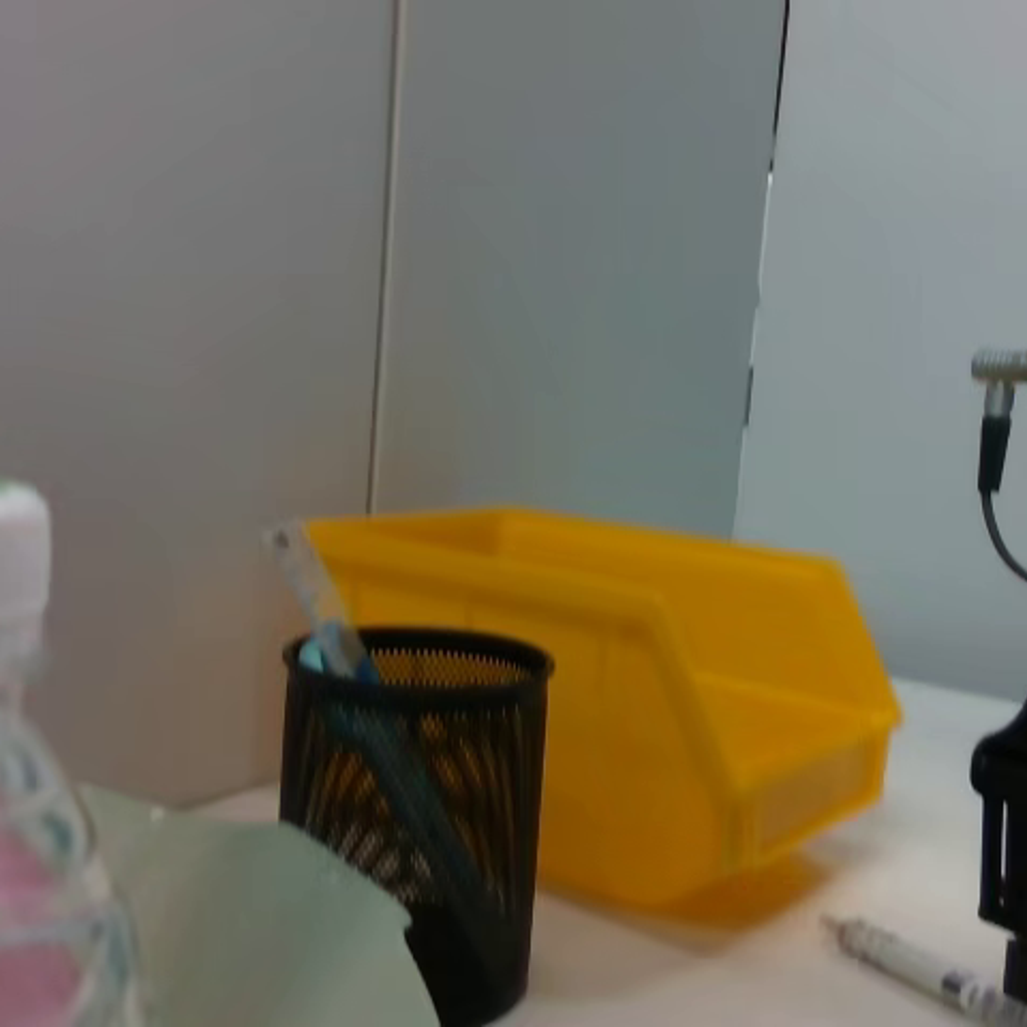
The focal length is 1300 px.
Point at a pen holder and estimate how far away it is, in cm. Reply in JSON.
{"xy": [416, 758], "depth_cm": 36.6}
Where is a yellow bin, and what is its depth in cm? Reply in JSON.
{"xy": [739, 690], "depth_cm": 56.7}
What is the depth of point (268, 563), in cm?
56.7
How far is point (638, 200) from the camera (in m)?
0.782
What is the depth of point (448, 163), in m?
0.632
